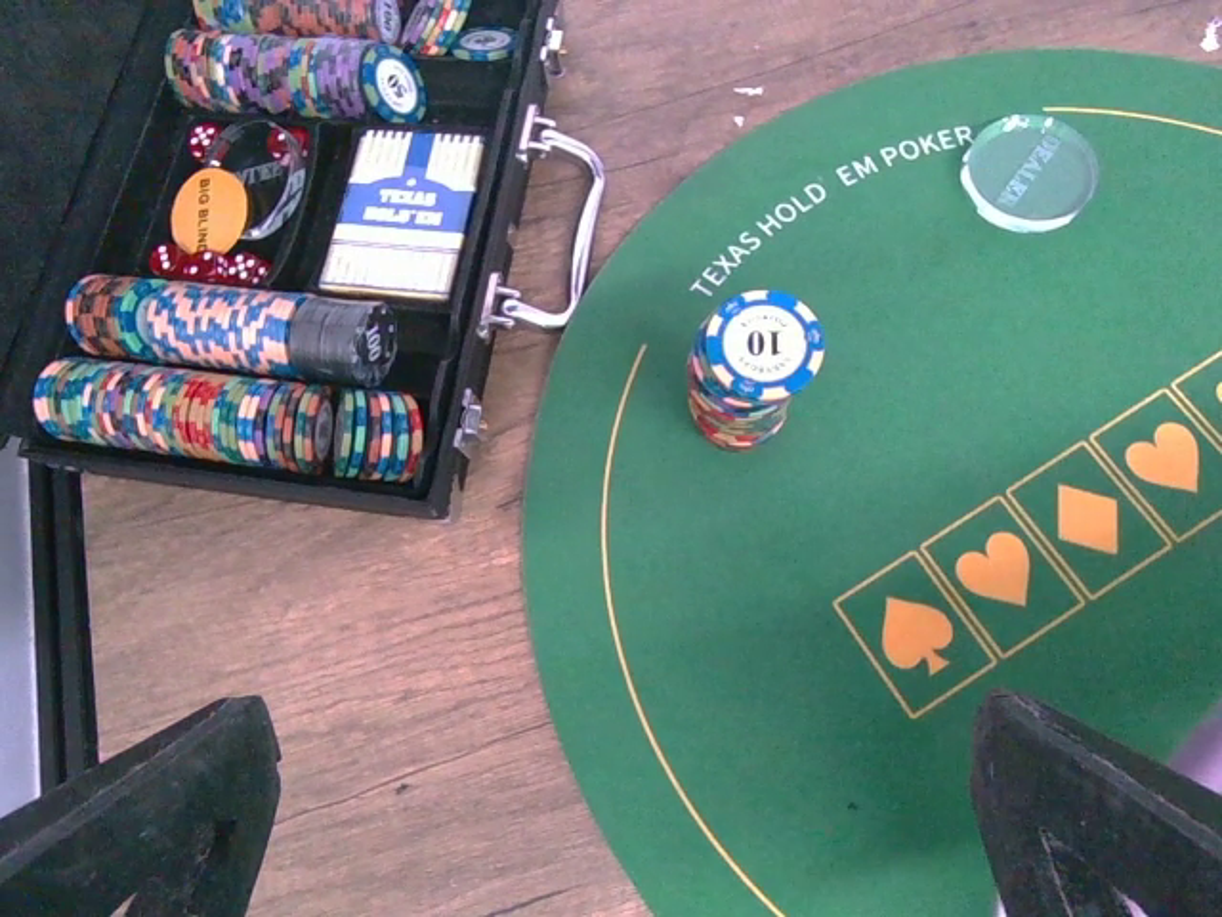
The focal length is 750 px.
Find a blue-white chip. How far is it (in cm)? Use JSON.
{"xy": [489, 42], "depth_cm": 39.1}
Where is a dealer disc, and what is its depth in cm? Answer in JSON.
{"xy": [1028, 172], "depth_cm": 35.9}
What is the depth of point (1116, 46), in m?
0.383
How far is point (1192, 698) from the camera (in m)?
0.296
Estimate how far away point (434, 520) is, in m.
0.347
